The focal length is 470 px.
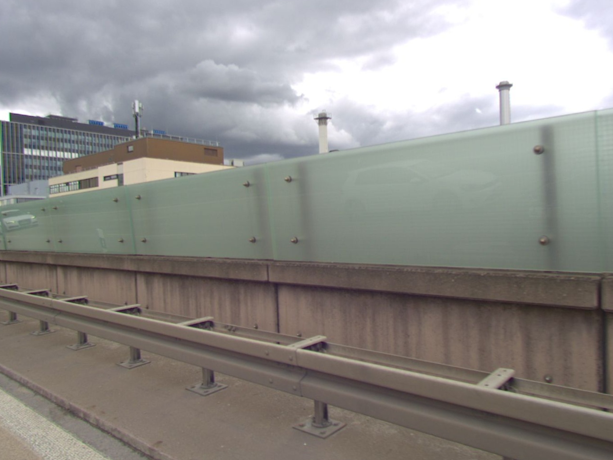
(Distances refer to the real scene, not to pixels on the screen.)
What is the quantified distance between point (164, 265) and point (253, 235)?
1.60 meters

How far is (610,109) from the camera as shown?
295cm

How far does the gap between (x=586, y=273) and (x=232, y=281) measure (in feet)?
11.9

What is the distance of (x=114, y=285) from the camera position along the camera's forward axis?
7.48m

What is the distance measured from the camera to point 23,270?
33.9ft

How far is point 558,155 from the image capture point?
3148mm

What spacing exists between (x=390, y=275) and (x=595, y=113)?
182 centimetres

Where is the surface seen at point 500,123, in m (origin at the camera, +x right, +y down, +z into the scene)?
(1.37, -0.74, 3.36)

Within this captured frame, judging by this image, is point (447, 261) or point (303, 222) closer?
point (447, 261)

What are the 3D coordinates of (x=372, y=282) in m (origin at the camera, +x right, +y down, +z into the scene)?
(0.55, 0.43, 3.99)

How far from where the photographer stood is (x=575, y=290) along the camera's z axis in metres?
3.01

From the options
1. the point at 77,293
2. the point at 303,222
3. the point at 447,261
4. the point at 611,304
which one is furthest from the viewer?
the point at 77,293

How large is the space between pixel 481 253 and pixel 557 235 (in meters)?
0.52

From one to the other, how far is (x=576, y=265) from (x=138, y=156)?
82.4 meters

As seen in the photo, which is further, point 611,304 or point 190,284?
point 190,284

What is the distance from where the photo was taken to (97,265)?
7582mm

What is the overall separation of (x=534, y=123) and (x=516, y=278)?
105cm

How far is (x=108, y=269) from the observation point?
7.58m

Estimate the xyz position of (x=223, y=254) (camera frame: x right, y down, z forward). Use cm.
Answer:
(-99, 28, 566)

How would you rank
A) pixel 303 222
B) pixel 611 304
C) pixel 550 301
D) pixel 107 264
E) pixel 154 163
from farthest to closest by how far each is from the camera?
pixel 154 163 > pixel 107 264 > pixel 303 222 > pixel 550 301 > pixel 611 304

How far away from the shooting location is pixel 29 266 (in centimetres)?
1001

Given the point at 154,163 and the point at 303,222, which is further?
the point at 154,163

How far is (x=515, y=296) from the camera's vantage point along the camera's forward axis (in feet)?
10.6
